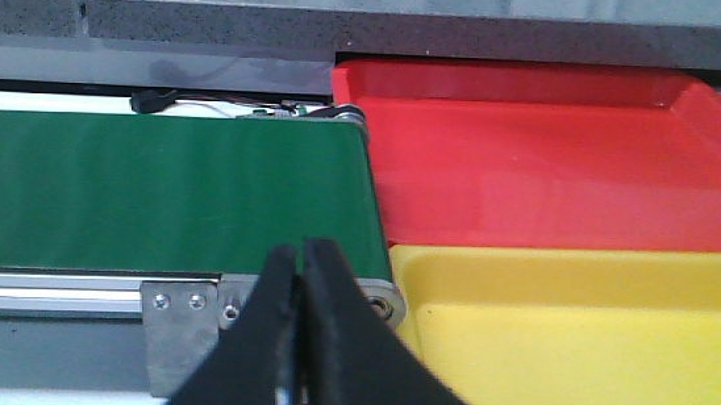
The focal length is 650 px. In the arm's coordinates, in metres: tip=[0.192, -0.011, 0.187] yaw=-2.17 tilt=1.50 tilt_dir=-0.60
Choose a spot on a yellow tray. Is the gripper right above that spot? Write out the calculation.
Yellow tray: pixel (563, 329)
Where the gripper would land: below the picture
Error right in the picture ≈ 0.141 m
Error up in the picture ≈ 0.178 m
Picture right, in the arm's axes = (cos(yaw), sin(yaw)) = (cos(-2.17), sin(-2.17)) = (-0.564, -0.826)
Picture up, in the arm's axes = (-sin(yaw), cos(yaw)) = (0.826, -0.564)
Move = error right · picture right + error up · picture up = 0.141 · (-0.564, -0.826) + 0.178 · (0.826, -0.564) = (0.068, -0.217) m
Target = tip + move = (0.192, -0.011) + (0.068, -0.217) = (0.260, -0.228) m
Distance to move = √(0.068² + (-0.217)²) = 0.227 m
Lined up (within 0.02 m)? 0.227 ≥ 0.02, so no
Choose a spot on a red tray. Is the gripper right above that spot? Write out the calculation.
Red tray: pixel (537, 165)
Where the gripper would land: below the picture
Error right in the picture ≈ 0.182 m
Error up in the picture ≈ 0.343 m
Picture right, in the arm's axes = (cos(yaw), sin(yaw)) = (cos(-2.17), sin(-2.17)) = (-0.564, -0.826)
Picture up, in the arm's axes = (-sin(yaw), cos(yaw)) = (0.826, -0.564)
Move = error right · picture right + error up · picture up = 0.182 · (-0.564, -0.826) + 0.343 · (0.826, -0.564) = (0.181, -0.344) m
Target = tip + move = (0.192, -0.011) + (0.181, -0.344) = (0.373, -0.355) m
Distance to move = √(0.181² + (-0.344)²) = 0.389 m
Lined up (within 0.02 m)? 0.389 ≥ 0.02, so no
